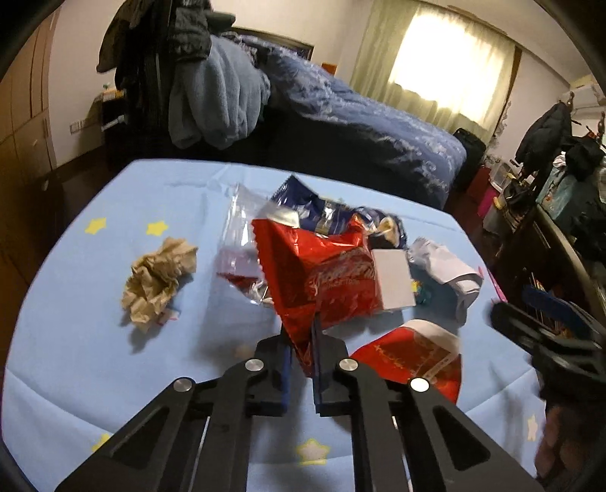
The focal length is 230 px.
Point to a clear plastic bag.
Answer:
[242, 227]

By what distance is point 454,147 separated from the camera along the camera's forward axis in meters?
0.722

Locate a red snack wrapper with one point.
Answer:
(322,279)

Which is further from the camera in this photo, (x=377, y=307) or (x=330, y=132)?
(x=330, y=132)

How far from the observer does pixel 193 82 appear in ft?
1.302

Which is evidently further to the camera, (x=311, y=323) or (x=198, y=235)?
(x=198, y=235)

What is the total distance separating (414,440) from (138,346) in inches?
6.07

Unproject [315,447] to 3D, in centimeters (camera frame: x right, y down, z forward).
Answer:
(1.0, 10.8, 10.1)

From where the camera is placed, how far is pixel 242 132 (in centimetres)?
57.5

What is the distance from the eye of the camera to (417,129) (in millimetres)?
639

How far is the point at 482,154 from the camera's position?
186.3cm

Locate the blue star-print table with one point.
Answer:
(75, 340)

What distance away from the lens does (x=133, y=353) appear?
0.366 feet

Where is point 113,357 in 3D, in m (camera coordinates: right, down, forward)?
(-0.120, 0.063, 0.104)

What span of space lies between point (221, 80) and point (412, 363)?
2.122 ft

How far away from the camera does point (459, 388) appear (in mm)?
111

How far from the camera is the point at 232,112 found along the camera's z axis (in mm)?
473

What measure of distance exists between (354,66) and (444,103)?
1.383 m

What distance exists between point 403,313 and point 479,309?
129 mm

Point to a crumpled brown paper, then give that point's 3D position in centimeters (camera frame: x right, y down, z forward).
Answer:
(156,276), at (-9.2, 1.0, 13.1)

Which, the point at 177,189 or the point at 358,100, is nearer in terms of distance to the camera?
the point at 177,189
